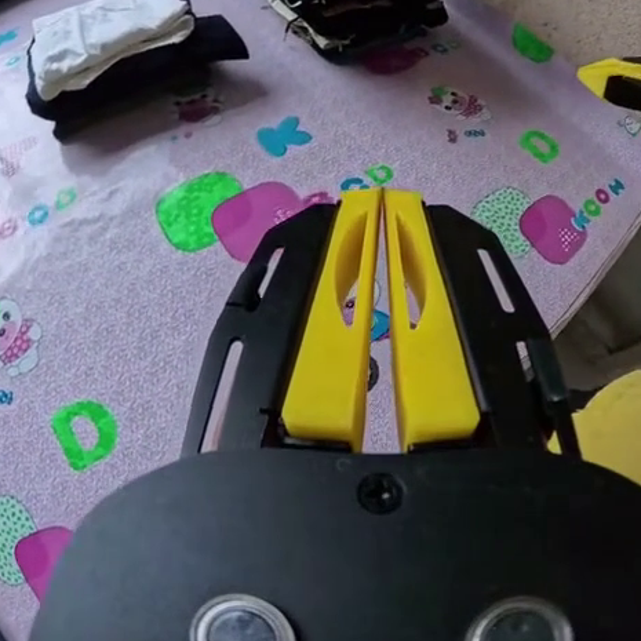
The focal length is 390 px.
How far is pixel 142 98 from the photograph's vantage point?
540 mm

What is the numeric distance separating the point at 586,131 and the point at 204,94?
0.726 metres

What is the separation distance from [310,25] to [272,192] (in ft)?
1.034

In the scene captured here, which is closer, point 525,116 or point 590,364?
point 525,116

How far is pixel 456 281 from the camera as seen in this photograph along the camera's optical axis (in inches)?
3.44

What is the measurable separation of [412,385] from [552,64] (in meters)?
0.827

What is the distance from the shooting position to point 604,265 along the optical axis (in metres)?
0.486

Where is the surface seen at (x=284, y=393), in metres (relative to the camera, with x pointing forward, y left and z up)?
(0.078, 0.007, -0.014)

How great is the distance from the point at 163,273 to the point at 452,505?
18.42 inches

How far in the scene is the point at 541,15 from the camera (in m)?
0.504

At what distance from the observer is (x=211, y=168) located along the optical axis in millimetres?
513

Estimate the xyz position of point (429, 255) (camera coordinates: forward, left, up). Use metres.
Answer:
(0.095, -0.028, 0.016)

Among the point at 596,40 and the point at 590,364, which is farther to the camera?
the point at 590,364

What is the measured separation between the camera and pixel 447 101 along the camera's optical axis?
57.8cm

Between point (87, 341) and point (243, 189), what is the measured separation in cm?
27.8

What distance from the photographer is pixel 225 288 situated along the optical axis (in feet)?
1.511

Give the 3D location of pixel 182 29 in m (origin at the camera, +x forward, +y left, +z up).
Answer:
(0.460, 0.233, 0.409)

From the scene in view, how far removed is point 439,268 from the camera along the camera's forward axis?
0.092m

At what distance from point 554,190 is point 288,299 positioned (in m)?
0.615

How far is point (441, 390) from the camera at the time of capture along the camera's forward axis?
0.073 meters

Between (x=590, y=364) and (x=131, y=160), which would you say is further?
(x=590, y=364)
